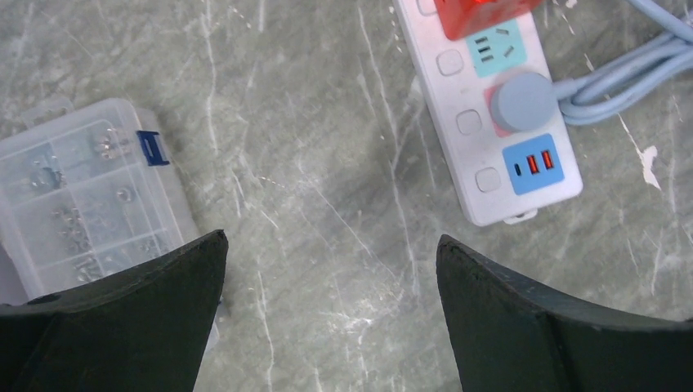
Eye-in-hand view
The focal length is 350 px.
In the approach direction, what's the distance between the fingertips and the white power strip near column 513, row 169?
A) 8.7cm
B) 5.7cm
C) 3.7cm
A
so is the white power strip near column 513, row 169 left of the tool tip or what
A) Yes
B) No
B
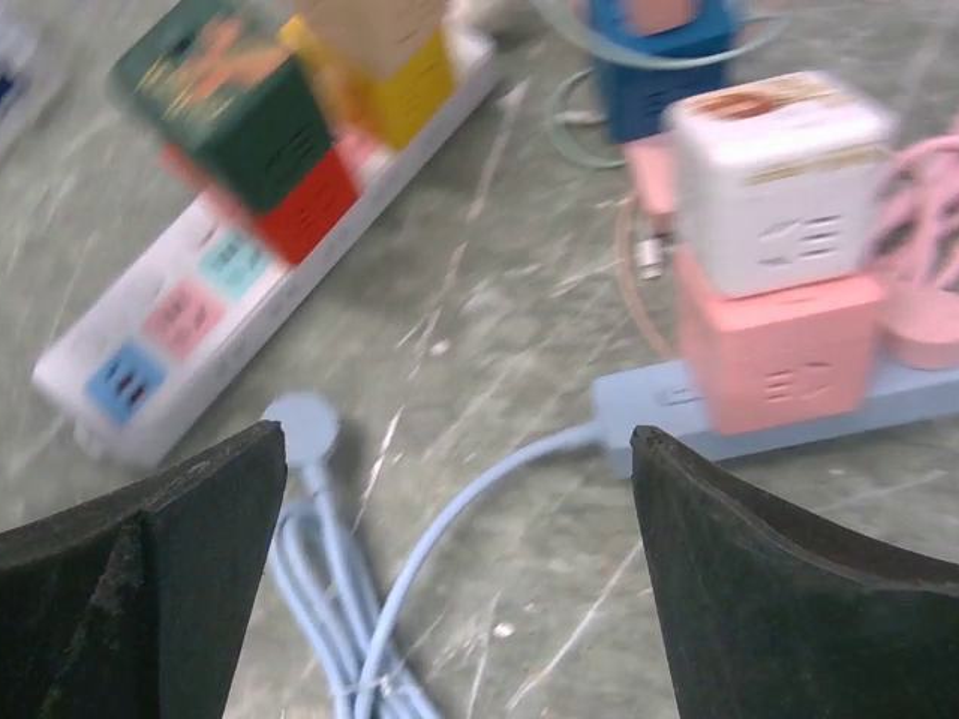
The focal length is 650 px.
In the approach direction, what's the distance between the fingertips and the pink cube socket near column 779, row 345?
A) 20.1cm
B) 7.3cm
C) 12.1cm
B
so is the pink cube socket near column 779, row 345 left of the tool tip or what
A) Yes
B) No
B
